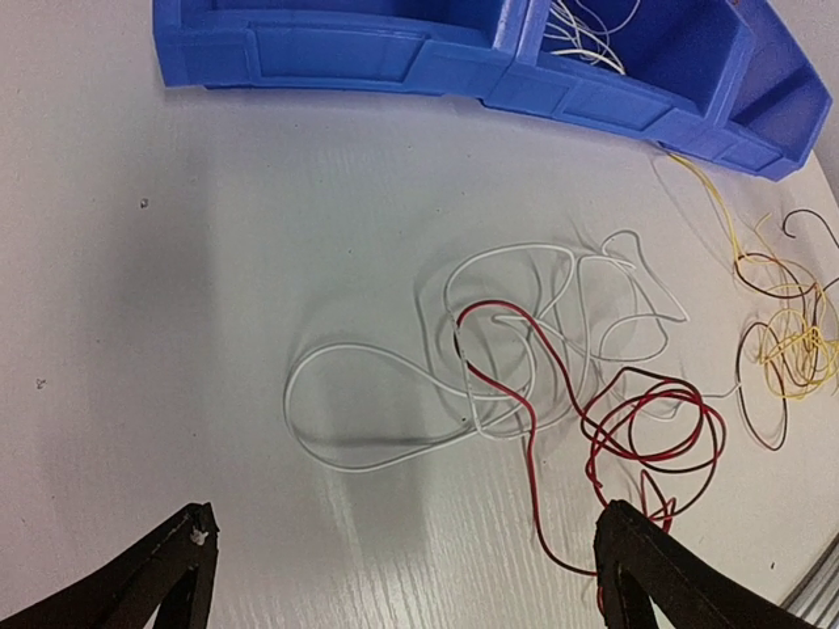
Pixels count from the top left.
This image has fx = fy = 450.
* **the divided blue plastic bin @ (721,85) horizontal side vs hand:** Right
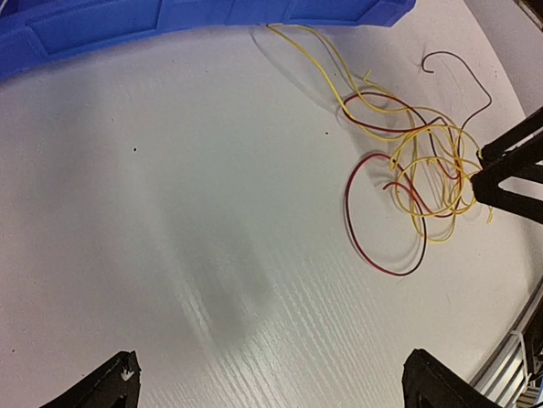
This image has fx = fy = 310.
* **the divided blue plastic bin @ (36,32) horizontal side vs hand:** Left
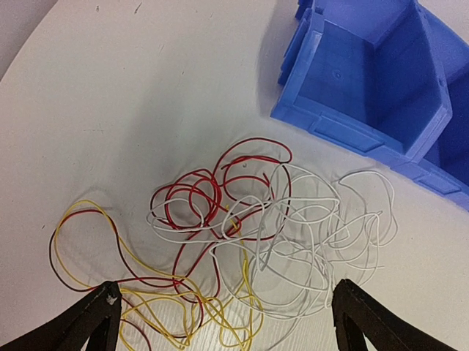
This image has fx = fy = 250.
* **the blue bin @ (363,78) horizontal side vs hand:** Right
